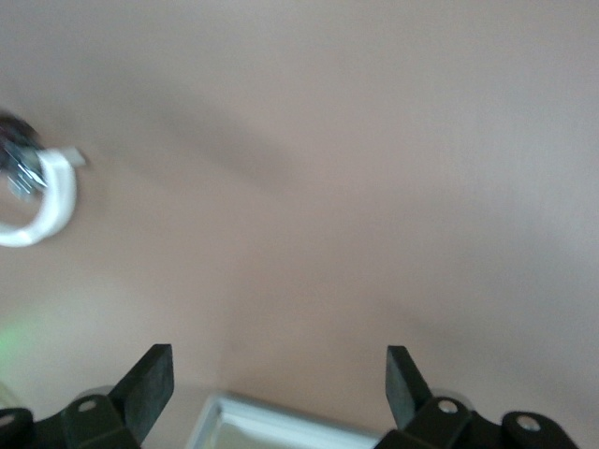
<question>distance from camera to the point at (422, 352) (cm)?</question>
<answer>40.0 centimeters.</answer>
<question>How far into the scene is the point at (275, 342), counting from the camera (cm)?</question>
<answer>42.4 centimeters.</answer>
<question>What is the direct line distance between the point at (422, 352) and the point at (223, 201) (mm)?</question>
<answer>271 millimeters.</answer>
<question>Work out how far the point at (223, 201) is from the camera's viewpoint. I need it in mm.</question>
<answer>370 millimeters.</answer>
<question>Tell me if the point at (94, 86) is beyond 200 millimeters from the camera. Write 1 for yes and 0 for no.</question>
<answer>1</answer>
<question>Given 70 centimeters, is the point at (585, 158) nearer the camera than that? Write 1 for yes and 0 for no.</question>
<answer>1</answer>
